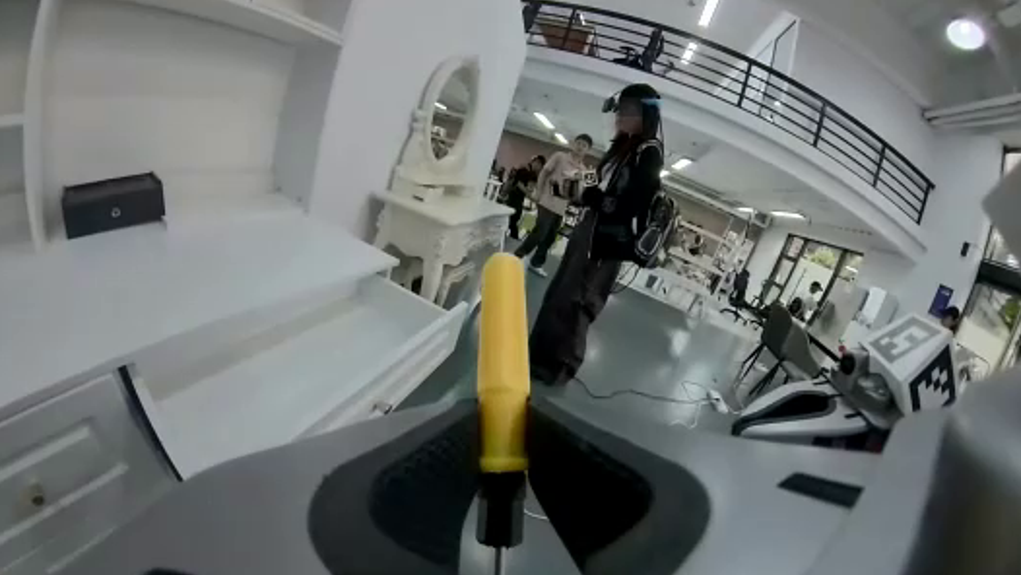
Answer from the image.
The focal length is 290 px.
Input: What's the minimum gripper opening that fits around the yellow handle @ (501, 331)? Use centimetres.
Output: About 2.0 centimetres across.
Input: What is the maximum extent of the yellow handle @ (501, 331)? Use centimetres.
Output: Maybe 9.0 centimetres.
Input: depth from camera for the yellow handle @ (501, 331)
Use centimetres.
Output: It's 11.8 centimetres away.
